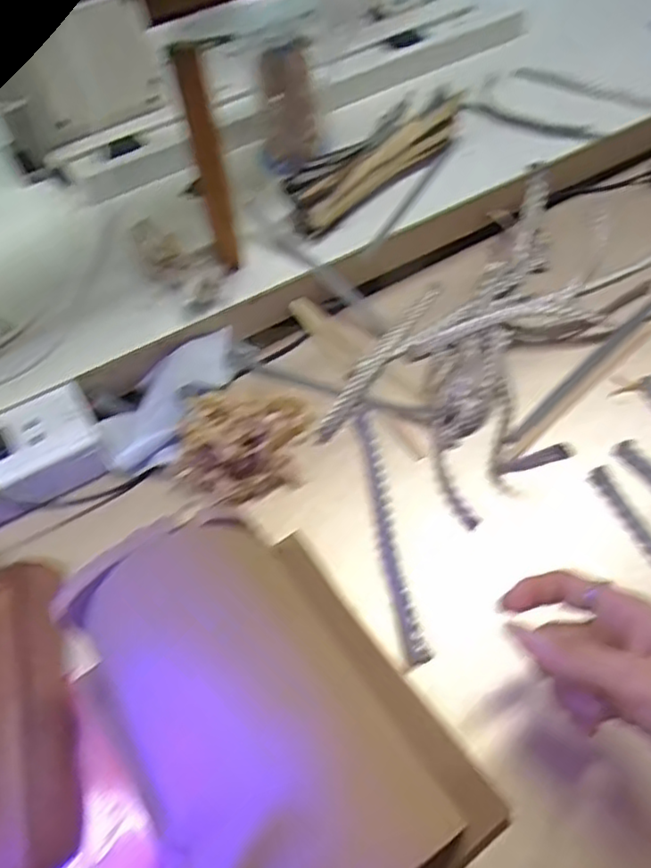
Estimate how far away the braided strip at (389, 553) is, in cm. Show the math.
Endpoints: (355, 416), (419, 665)
True size: about 17.7 cm
Apparent size = sqrt((419 - 355)^2 + (665 - 416)^2) = 257 px
Focal length: about 680 px
Depth = focal length * true size / apparent size = 680 * 17.7 / 257 = 46.8 cm
